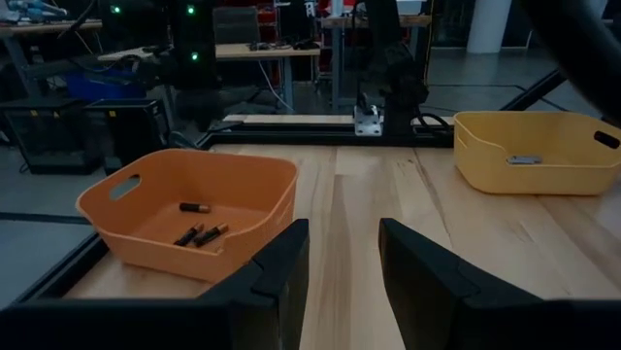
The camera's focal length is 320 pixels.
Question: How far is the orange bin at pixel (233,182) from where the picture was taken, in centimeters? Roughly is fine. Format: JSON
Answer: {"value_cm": 39}

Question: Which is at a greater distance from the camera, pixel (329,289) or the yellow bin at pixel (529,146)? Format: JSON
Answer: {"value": "yellow bin at pixel (529,146)"}

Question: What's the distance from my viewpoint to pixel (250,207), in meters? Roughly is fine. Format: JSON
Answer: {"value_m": 0.40}

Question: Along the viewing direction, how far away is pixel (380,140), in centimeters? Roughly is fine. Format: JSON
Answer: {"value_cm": 59}

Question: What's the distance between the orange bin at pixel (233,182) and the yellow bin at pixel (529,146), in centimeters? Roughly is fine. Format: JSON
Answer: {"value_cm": 50}

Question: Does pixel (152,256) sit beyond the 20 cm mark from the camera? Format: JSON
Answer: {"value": true}

